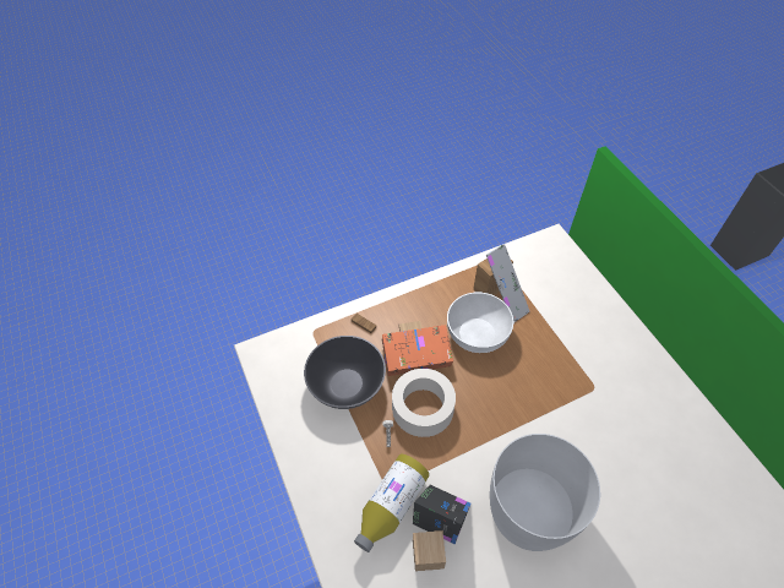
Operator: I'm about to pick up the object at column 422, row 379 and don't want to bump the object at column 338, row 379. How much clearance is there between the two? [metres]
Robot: 0.022 m
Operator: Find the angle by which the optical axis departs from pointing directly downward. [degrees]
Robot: 36 degrees
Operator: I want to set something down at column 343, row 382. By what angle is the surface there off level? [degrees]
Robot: 0 degrees
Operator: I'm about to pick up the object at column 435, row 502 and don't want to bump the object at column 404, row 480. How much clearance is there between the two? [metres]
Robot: 0.007 m
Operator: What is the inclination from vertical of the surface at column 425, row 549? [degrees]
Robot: 90 degrees
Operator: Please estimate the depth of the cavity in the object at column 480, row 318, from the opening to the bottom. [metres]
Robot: 0.052 m
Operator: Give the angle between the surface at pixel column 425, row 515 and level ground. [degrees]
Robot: 89 degrees
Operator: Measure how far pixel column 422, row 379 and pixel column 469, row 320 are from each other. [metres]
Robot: 0.193 m
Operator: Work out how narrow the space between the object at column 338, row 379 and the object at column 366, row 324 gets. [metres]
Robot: 0.060 m
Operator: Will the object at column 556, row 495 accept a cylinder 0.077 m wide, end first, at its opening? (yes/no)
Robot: yes
